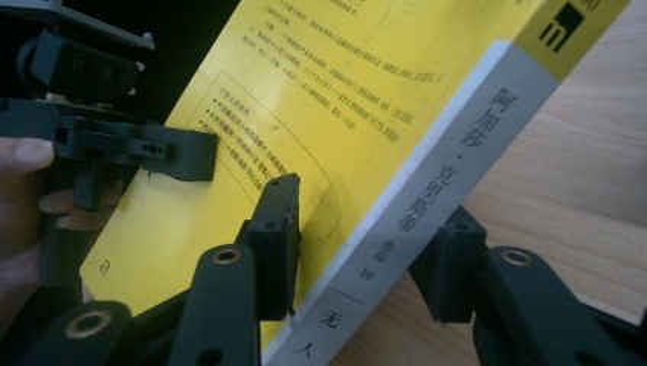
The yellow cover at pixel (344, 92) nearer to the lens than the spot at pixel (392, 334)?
yes
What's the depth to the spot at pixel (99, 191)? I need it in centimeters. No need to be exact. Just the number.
18
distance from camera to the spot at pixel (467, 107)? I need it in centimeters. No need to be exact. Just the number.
6
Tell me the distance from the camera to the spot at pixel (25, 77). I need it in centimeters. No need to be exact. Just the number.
19
